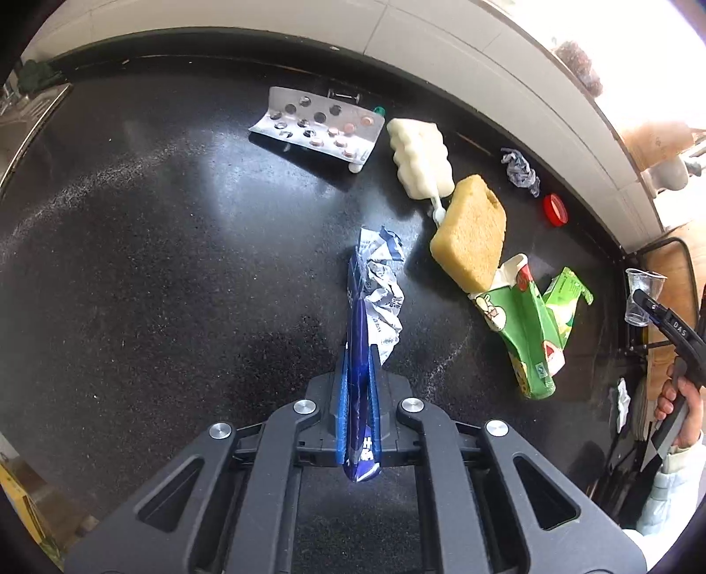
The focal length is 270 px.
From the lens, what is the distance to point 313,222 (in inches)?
8.01

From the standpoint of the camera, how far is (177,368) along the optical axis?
0.485 feet

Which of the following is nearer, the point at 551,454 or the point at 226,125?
the point at 226,125

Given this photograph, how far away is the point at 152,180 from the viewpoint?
0.166m

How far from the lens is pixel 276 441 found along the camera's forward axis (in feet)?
0.210

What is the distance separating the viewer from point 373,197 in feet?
0.745

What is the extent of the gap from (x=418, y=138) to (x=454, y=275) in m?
0.125

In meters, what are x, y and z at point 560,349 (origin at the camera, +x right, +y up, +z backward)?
(0.212, -0.065, -0.214)

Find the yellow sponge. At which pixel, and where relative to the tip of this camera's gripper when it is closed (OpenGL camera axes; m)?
(470, 234), offset (0.095, 0.077, -0.073)

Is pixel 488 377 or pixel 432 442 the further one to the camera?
pixel 488 377

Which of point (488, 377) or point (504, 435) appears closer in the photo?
point (504, 435)

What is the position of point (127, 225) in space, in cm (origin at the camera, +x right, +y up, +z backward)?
(-17.7, 4.7, -15.3)

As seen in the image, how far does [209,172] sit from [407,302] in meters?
0.194

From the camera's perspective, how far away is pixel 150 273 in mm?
154

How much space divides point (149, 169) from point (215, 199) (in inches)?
3.04

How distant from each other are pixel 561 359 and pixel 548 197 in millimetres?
257

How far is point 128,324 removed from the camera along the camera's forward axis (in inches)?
5.54

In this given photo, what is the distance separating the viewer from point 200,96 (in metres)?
0.195
